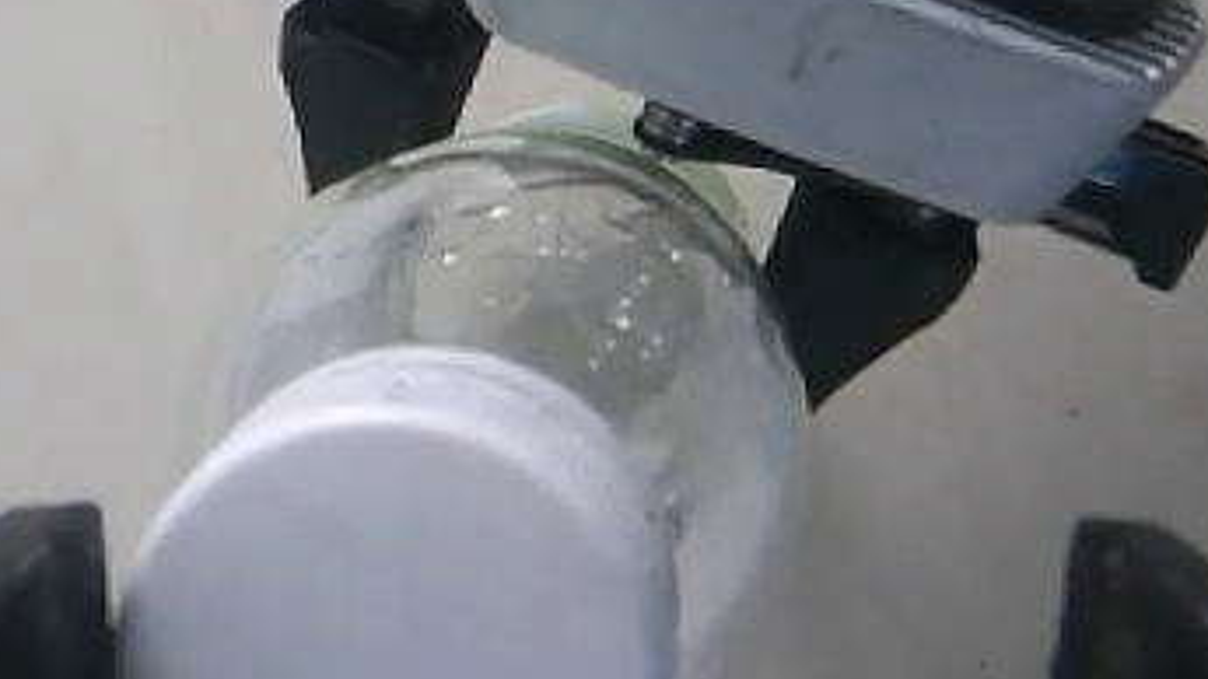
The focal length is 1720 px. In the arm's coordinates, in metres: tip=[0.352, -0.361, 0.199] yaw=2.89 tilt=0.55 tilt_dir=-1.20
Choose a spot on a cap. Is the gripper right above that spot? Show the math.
Cap: at (397, 645)
Going straight down, the gripper lands at: (605, 640)
Gap right in the picture ≈ -0.011 m
Gap up in the picture ≈ 0.000 m
Picture right, in the arm's axes = (cos(yaw), sin(yaw)) = (cos(2.89), sin(2.89)) = (-0.969, 0.249)
Picture up, in the arm's axes = (-sin(yaw), cos(yaw)) = (-0.249, -0.969)
Move = gap right * picture right + gap up * picture up = -0.011 * (-0.969, 0.249) + 0.000 * (-0.249, -0.969) = (0.011, -0.003) m
Goal = tip + move = (0.352, -0.361) + (0.011, -0.003) = (0.363, -0.364) m
Length of the move = sqrt(0.011^2 + (-0.003)^2) = 0.011 m
Lined up (within 0.02 m)? 0.011 < 0.02, so yes
